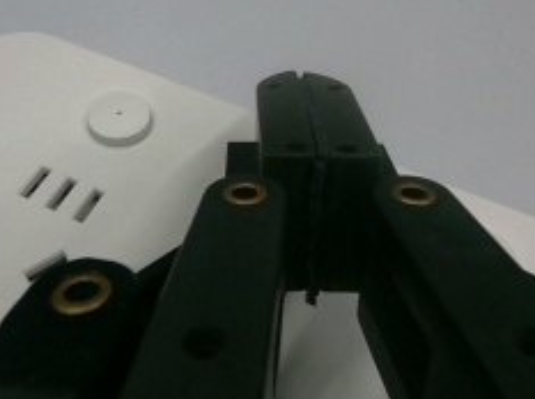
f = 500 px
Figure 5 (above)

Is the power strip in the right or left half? left
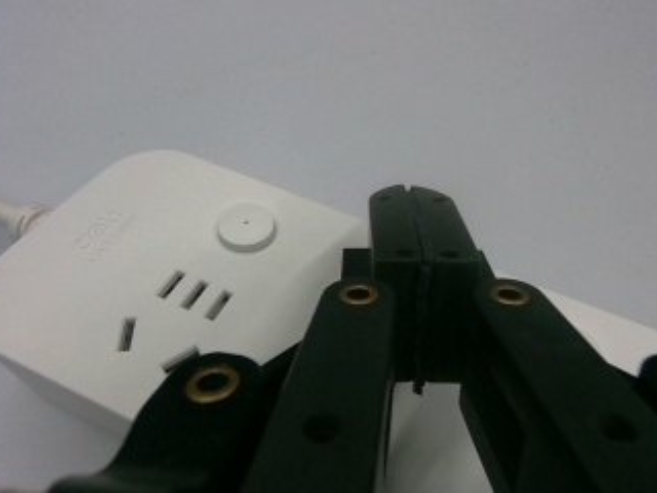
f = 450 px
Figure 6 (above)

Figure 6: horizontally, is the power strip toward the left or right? left
